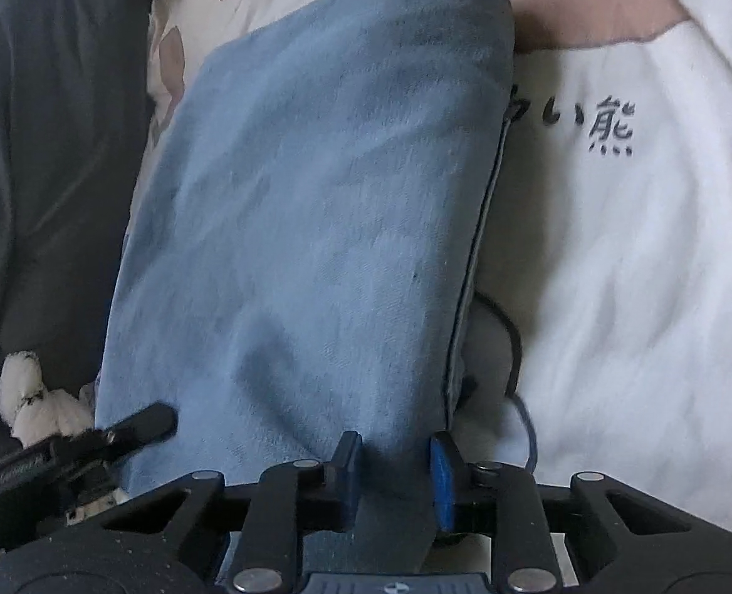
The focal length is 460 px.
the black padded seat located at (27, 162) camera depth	0.555 metres
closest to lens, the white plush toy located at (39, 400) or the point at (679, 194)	the point at (679, 194)
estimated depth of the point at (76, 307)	0.664 metres
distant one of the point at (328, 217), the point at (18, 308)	the point at (18, 308)
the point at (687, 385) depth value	0.118 metres
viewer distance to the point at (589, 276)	0.151 metres
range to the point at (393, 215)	0.153 metres
